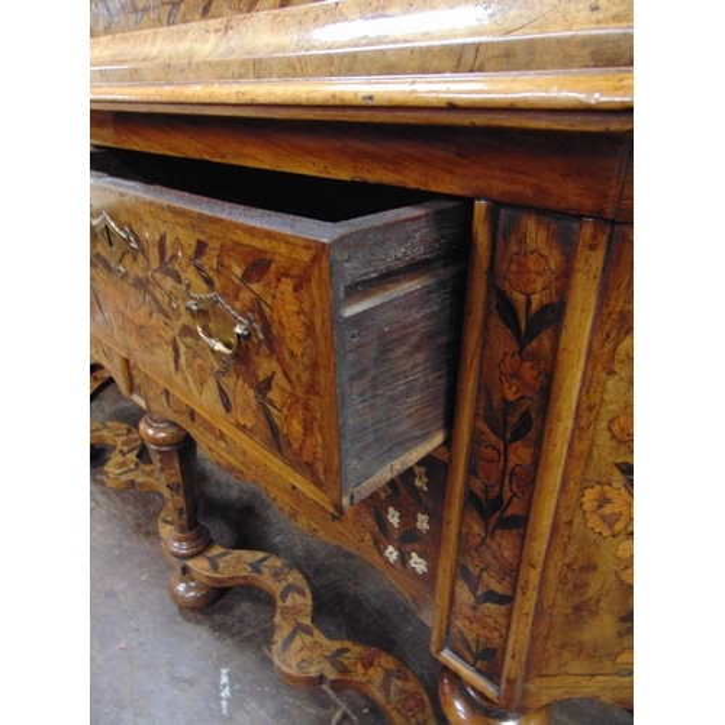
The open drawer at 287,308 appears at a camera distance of 644 mm.
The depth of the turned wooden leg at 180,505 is 1278 mm.
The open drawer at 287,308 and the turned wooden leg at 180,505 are 717 mm apart.
